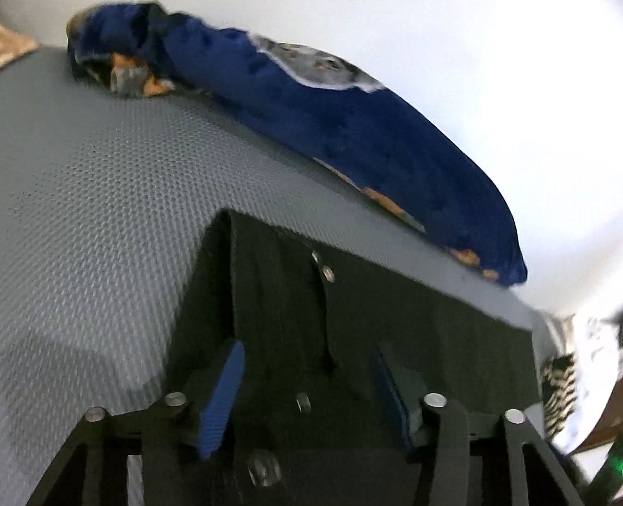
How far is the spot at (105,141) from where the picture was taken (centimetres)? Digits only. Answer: 17.6
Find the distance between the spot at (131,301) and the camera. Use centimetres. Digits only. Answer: 14.5
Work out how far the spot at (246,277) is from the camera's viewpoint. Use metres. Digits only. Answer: 0.172
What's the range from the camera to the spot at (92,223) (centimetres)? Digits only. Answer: 14.8
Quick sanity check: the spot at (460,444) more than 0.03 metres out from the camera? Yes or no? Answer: Yes.
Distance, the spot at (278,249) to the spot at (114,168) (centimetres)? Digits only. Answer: 14.3
